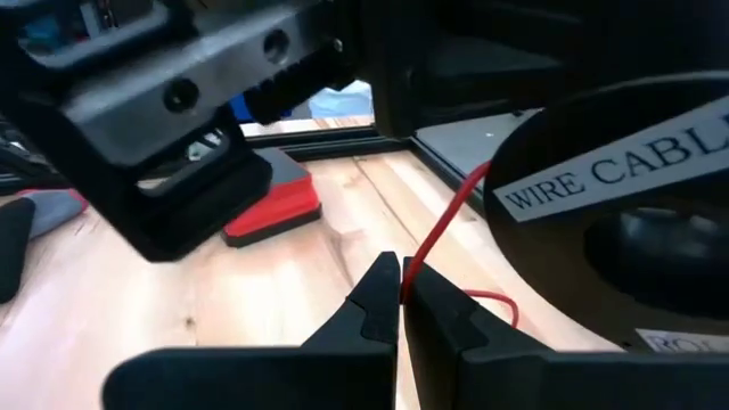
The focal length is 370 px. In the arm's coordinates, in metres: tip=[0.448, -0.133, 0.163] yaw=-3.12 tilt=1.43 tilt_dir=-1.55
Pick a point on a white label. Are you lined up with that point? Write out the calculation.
White label: at (677, 152)
Spot straight below the gripper: (402, 269)
Offset right in the image ~ 0.030 m
Offset up in the image ~ -0.041 m, ignoring height (the point only appears above the landing spot because of the viewpoint)
Image right, in the arm's axes = (cos(yaw), sin(yaw)) = (cos(-3.12), sin(-3.12)) = (-1.000, -0.022)
Image up, in the arm's axes = (-sin(yaw), cos(yaw)) = (0.022, -1.000)
Move = offset right * image right + offset up * image up = 0.030 * (-1.000, -0.022) + (-0.041) * (0.022, -1.000) = (-0.031, 0.040) m
Goal = tip + move = (0.448, -0.133) + (-0.031, 0.040) = (0.417, -0.093) m
Length of the move = sqrt((-0.031)**2 + 0.040**2) = 0.051 m
Lined up (within 0.02 m)? 0.051 >= 0.02, so no
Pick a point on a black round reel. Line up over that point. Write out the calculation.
Black round reel: at (621, 256)
Spot straight below the gripper: (402, 269)
Offset right in the image ~ 0.038 m
Offset up in the image ~ -0.030 m, ignoring height (the point only appears above the landing spot because of the viewpoint)
Image right, in the arm's axes = (cos(yaw), sin(yaw)) = (cos(-3.12), sin(-3.12)) = (-1.000, -0.022)
Image up, in the arm's axes = (-sin(yaw), cos(yaw)) = (0.022, -1.000)
Move = offset right * image right + offset up * image up = 0.038 * (-1.000, -0.022) + (-0.030) * (0.022, -1.000) = (-0.039, 0.029) m
Goal = tip + move = (0.448, -0.133) + (-0.039, 0.029) = (0.409, -0.104) m
Length of the move = sqrt((-0.039)**2 + 0.029**2) = 0.049 m
Lined up to begin with (within 0.02 m)? 0.049 >= 0.02, so no
